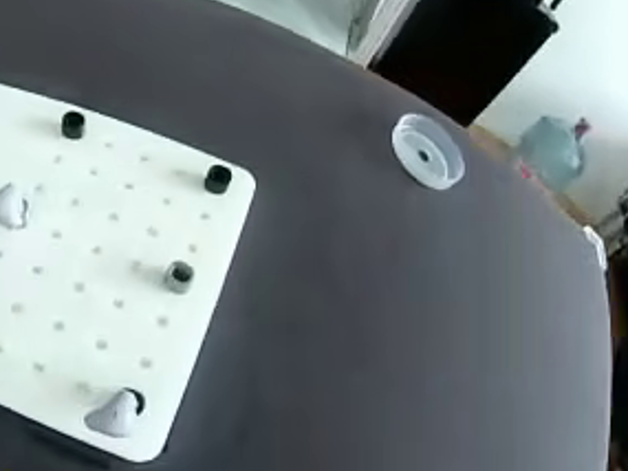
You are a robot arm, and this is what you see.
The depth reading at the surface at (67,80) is 0.24 m.
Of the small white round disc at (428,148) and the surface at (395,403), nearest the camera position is the surface at (395,403).
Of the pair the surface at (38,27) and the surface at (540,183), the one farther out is the surface at (540,183).
